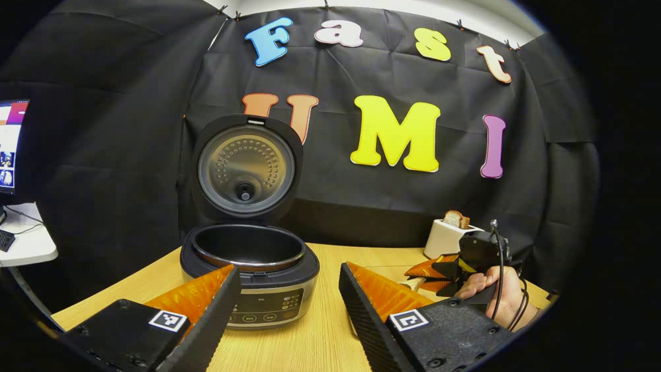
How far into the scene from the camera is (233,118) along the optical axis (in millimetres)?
313

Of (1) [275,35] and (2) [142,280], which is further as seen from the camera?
(1) [275,35]

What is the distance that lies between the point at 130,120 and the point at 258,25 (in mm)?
811

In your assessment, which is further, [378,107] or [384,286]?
[378,107]

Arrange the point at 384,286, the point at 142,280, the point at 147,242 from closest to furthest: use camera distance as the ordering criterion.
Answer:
the point at 384,286 → the point at 142,280 → the point at 147,242

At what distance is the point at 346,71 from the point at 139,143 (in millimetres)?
875

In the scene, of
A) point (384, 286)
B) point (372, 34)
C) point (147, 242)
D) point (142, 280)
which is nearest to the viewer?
point (384, 286)

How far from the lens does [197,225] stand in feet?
2.444

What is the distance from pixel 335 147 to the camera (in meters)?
0.731

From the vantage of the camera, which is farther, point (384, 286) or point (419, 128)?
point (419, 128)

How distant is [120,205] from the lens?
0.483 metres

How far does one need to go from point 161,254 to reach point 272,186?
0.732m

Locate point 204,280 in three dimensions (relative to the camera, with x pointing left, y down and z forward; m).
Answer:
(0.077, 0.070, 0.104)

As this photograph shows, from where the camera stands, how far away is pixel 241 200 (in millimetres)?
388

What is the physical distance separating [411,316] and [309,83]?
0.857 m

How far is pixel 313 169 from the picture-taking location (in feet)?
2.384

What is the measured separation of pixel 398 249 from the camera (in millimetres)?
747

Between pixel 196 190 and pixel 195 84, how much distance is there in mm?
734

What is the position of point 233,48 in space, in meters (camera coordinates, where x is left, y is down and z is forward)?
(0.440, -0.767, 0.731)

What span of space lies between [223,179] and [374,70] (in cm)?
71.0

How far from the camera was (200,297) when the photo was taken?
0.084 meters

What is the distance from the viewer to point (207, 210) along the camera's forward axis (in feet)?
1.169

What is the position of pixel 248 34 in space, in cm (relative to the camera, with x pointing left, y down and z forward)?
(36.9, -87.1, 72.7)
